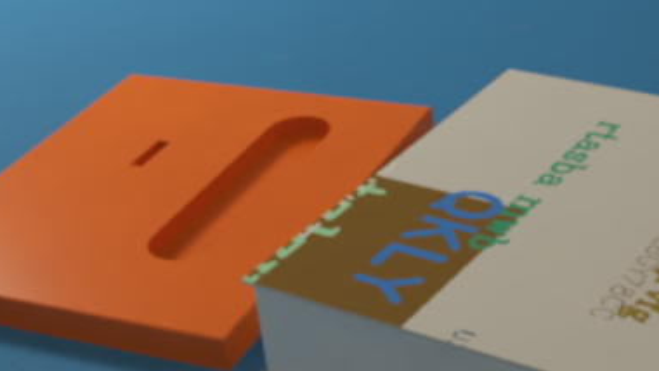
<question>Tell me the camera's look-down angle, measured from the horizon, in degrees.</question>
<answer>28</answer>
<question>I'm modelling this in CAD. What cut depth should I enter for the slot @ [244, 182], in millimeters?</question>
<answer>6</answer>
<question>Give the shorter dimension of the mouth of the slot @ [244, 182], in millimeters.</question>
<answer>20</answer>
